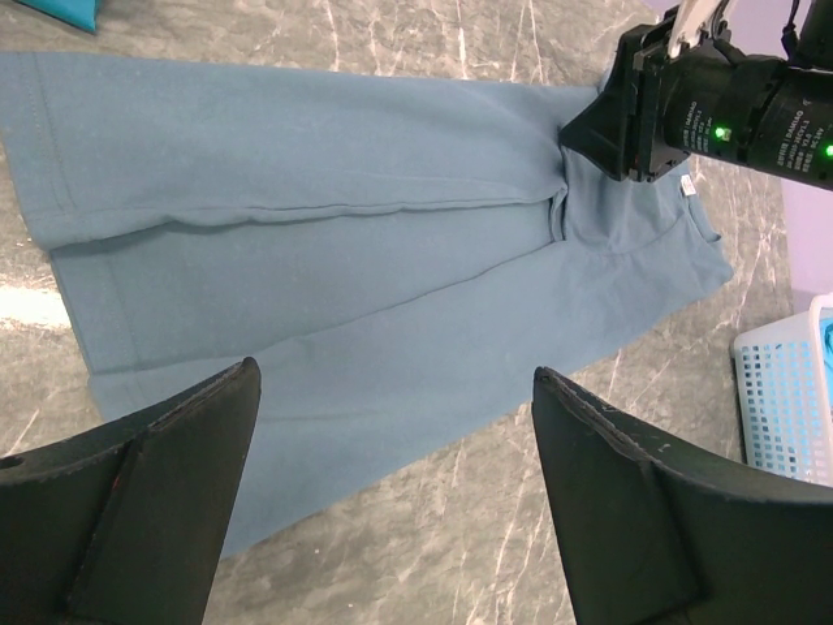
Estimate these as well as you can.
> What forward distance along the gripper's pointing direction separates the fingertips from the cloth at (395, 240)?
0.202m
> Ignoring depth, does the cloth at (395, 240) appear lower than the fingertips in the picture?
no
